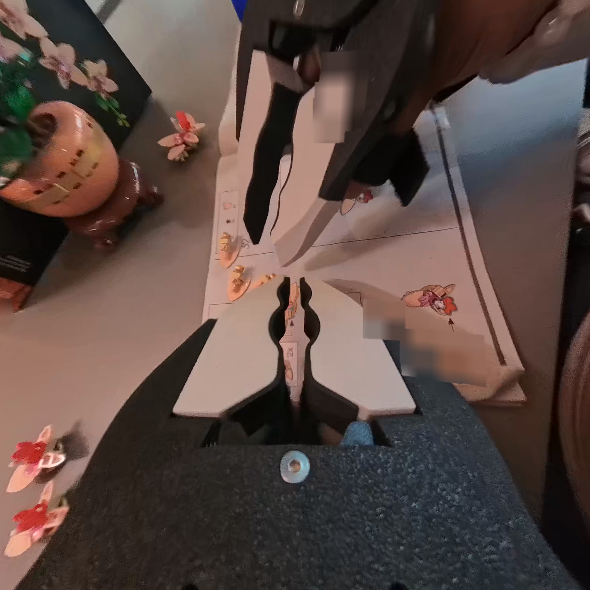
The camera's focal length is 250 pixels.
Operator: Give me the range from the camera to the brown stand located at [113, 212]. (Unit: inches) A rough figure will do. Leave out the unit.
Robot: 8
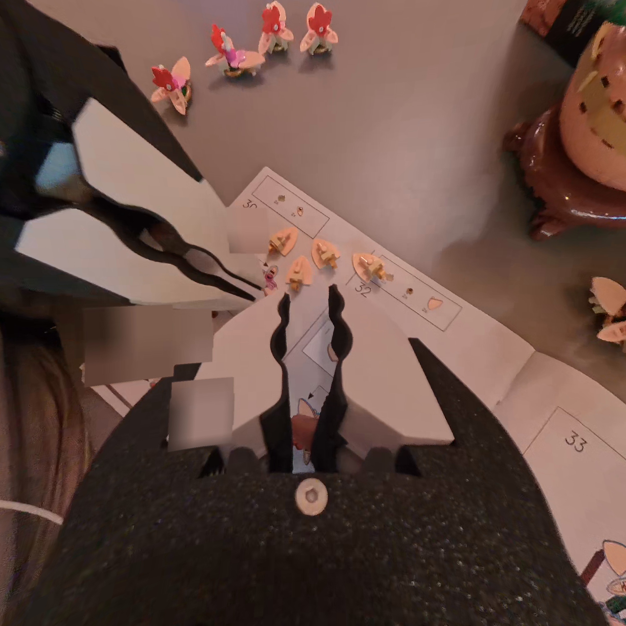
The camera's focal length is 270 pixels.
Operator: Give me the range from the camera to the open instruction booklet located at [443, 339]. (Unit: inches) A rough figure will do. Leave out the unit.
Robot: 6
